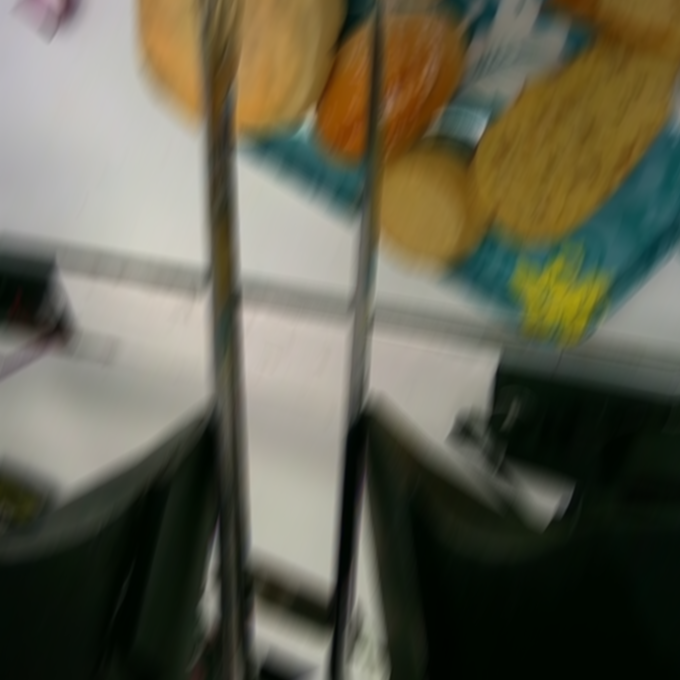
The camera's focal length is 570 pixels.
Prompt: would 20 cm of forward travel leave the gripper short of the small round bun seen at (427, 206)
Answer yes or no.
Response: no

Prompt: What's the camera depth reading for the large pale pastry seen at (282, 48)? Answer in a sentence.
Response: The picture puts the large pale pastry seen at (282, 48) at a depth of 24.7 cm.

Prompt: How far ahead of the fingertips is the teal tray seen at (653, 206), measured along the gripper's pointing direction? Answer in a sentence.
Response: The fingertips would draw even with the teal tray seen at (653, 206) after a forward move of 13.6 cm.

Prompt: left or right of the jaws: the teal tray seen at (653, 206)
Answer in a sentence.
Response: To grasp the teal tray seen at (653, 206), the jaws have to slide right.

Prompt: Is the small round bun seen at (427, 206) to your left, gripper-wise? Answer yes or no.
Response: no

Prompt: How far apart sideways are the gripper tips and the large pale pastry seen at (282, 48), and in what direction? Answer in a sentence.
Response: The left/right displacement of the large pale pastry seen at (282, 48) relative to the tool tip is 0.7 cm to the left.

